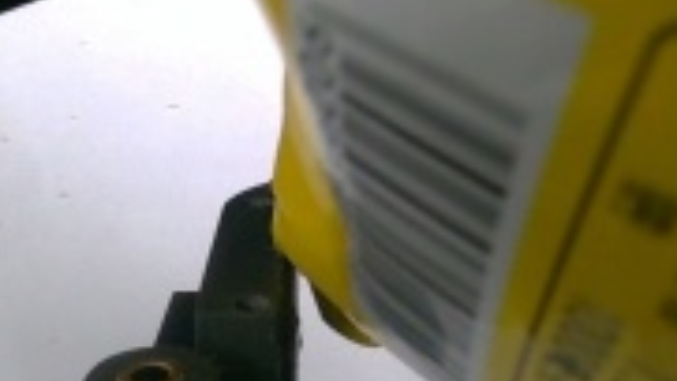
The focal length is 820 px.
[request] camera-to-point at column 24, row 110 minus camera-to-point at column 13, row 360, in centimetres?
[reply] 7.9 centimetres
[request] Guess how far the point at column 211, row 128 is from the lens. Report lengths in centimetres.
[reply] 28.8 centimetres
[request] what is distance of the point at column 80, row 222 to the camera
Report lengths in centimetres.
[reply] 26.5 centimetres
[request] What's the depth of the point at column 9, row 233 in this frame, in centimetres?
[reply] 26.6 centimetres
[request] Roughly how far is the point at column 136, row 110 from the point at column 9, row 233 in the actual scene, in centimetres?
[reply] 6.5 centimetres
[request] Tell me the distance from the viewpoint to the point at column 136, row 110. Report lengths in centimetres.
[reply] 30.0 centimetres
